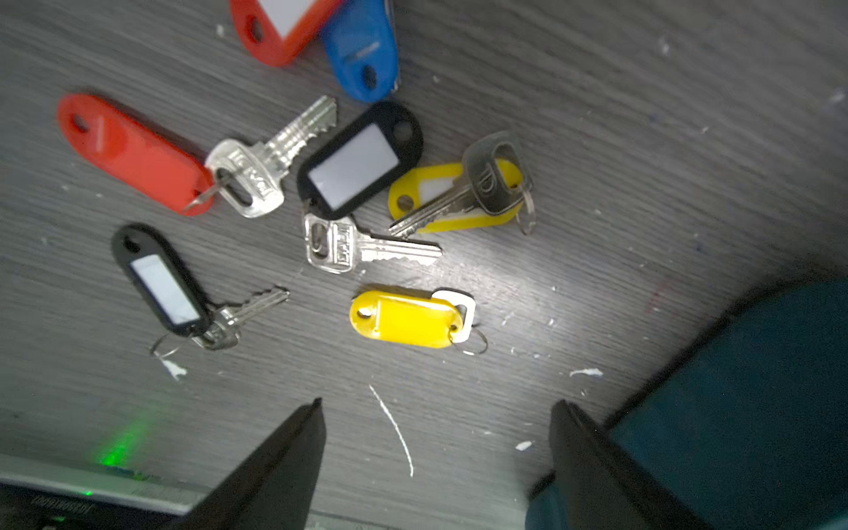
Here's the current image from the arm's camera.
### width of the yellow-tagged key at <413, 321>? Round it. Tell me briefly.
Roughly 2 cm.

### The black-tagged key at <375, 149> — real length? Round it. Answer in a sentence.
I'd say 5 cm.

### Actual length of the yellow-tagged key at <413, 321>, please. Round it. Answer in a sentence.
I'd put the yellow-tagged key at <413, 321> at 5 cm.

